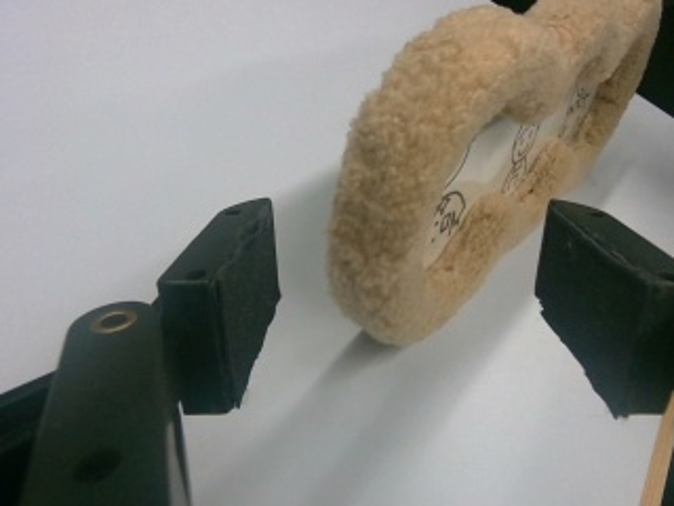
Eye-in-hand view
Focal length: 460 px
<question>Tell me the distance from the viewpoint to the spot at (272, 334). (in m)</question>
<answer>0.193 m.</answer>
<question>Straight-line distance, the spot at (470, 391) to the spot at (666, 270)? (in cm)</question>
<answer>14.1 cm.</answer>
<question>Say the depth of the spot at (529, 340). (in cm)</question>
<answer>22.6 cm.</answer>
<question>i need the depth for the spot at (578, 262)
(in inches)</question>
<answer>3.4 in.</answer>
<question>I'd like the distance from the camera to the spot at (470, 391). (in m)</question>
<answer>0.200 m.</answer>
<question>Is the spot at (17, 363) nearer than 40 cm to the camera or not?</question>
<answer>Yes.</answer>
